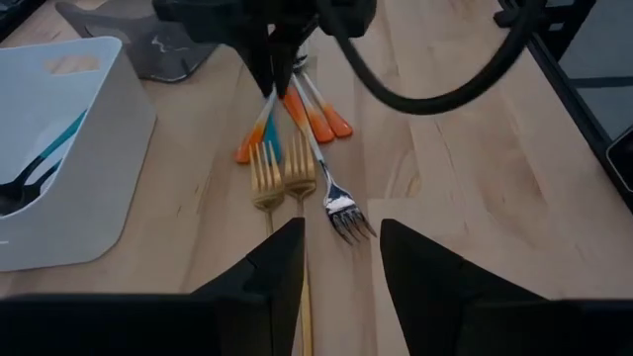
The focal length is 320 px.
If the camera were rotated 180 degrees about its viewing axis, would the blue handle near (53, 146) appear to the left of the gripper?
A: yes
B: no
B: no
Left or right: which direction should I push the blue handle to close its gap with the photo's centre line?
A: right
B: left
A: right
